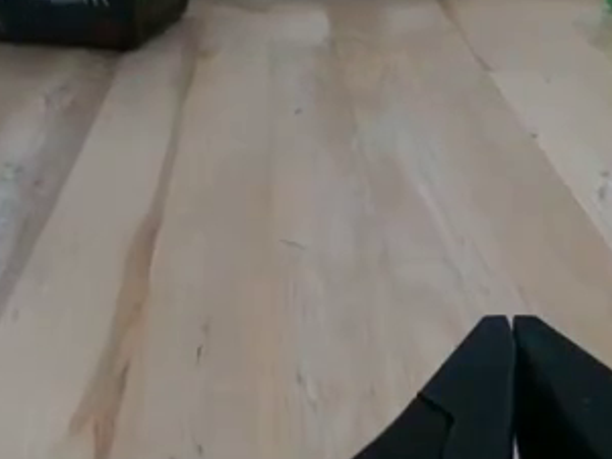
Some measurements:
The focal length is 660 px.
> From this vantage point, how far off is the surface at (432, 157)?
Roughly 33.7 cm from the viewpoint.
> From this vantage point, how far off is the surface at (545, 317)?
Roughly 23.2 cm from the viewpoint.
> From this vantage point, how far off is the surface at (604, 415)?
Roughly 6.5 cm from the viewpoint.
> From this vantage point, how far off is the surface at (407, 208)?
Roughly 29.9 cm from the viewpoint.
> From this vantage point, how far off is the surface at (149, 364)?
Roughly 23.5 cm from the viewpoint.
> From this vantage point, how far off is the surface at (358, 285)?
Roughly 25.8 cm from the viewpoint.
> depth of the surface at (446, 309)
About 24.1 cm.
